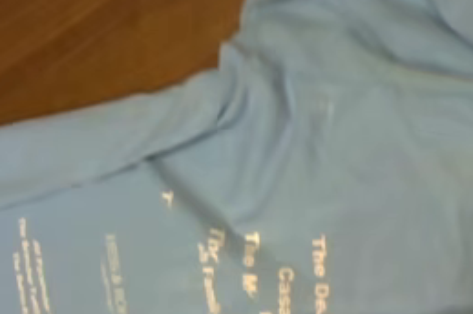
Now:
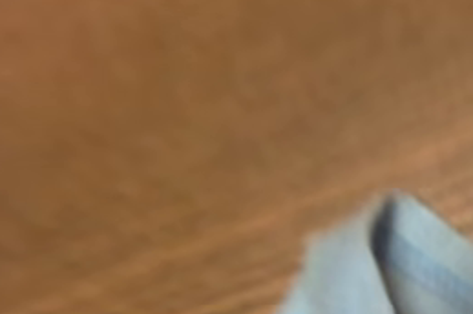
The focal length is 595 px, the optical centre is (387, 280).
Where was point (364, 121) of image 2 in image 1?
out of view
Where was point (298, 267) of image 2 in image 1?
out of view
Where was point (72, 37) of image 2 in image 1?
out of view
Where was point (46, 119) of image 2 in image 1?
out of view
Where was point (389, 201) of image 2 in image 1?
out of view
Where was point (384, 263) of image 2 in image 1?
out of view
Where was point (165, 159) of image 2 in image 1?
out of view
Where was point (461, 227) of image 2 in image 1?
out of view
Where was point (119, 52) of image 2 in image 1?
out of view
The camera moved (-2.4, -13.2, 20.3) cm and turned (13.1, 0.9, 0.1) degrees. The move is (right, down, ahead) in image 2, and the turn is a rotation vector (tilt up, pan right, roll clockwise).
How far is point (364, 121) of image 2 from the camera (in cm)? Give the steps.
In image 1: out of view, so can't triangulate
Depth ~ 14.5 cm
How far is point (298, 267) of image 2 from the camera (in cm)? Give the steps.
In image 1: out of view, so can't triangulate
Depth ~ 14.4 cm
